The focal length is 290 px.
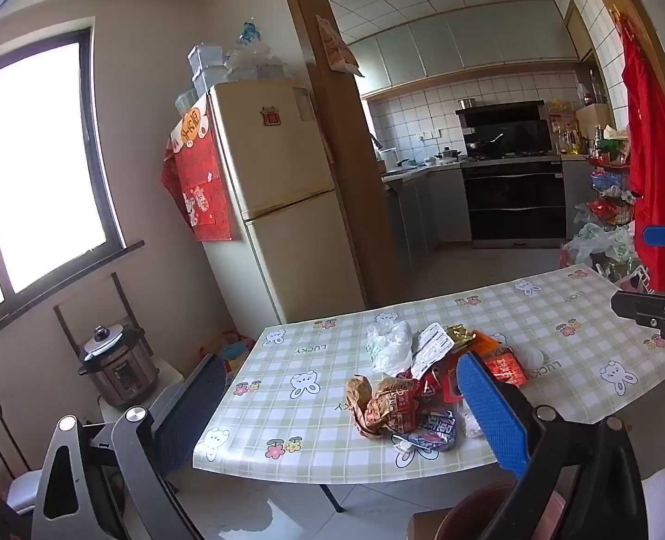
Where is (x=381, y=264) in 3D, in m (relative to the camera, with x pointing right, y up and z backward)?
(0.249, 0.026, -1.449)

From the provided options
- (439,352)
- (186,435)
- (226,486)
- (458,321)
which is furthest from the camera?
(226,486)

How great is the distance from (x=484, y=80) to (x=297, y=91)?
2.206 meters

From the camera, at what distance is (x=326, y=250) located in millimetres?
1179

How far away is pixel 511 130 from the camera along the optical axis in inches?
79.42

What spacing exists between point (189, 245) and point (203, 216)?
0.329 meters

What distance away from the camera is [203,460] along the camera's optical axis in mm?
481

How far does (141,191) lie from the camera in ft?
3.637

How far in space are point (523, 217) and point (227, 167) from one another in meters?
2.253

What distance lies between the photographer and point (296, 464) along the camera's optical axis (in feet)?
1.452

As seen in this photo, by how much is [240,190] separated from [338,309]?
651 millimetres

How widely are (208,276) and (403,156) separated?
2.420 m

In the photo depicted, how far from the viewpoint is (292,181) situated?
1027 millimetres

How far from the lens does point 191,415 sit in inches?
3.30

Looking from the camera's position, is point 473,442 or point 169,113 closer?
point 473,442

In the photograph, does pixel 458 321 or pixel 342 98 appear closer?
pixel 458 321

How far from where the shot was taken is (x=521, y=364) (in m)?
0.497

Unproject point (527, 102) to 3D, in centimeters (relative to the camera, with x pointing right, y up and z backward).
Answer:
(175.4, 153.3, -181.0)

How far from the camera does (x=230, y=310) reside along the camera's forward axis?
1.333 metres

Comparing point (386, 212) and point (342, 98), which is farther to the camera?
point (386, 212)

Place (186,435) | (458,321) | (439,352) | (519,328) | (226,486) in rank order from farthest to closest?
(226,486), (458,321), (519,328), (439,352), (186,435)

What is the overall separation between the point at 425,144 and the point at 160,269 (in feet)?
8.878

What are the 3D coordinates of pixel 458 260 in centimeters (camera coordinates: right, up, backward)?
(105.5, 8.3, -223.0)
